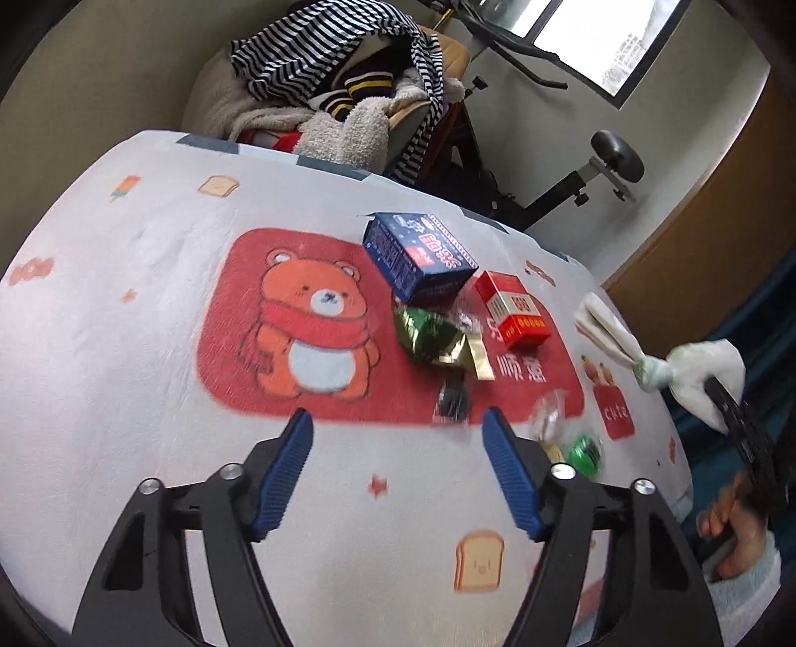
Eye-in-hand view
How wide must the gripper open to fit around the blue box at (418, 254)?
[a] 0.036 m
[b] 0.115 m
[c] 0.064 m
b
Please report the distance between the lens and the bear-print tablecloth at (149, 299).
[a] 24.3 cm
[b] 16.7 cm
b
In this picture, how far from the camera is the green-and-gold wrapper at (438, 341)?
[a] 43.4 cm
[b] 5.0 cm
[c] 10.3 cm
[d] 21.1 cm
d
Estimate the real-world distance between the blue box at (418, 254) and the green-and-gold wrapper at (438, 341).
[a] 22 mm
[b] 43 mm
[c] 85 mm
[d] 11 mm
c
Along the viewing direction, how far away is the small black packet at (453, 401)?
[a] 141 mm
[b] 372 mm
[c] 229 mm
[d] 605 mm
c
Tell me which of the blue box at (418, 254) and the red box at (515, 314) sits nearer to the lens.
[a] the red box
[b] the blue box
b
